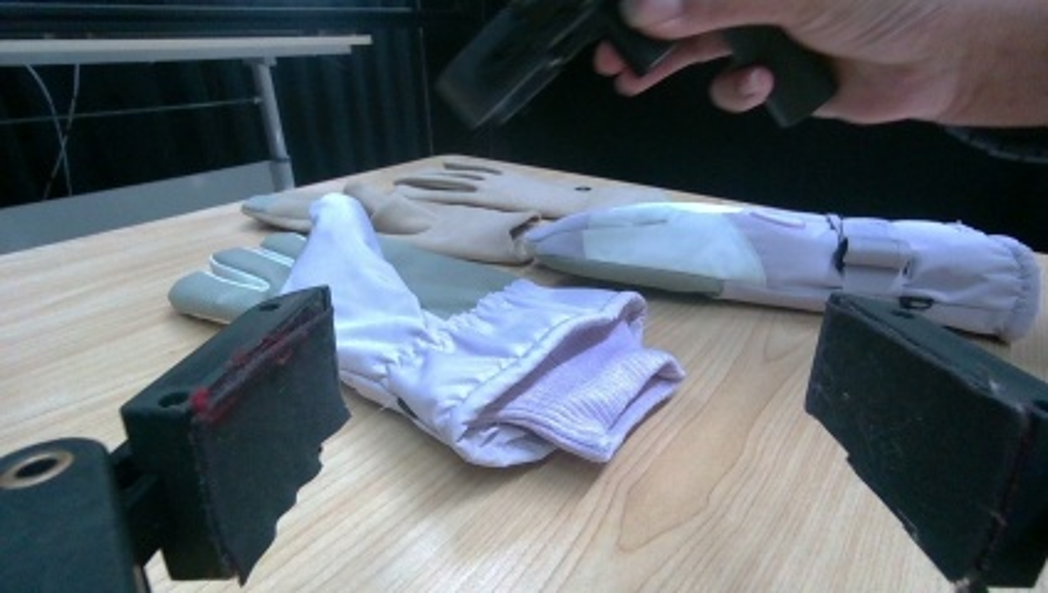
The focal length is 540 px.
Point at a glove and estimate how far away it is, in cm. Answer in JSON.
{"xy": [762, 255], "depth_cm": 28.0}
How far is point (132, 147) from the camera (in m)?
1.345
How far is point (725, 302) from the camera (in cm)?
29.8
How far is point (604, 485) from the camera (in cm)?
17.9
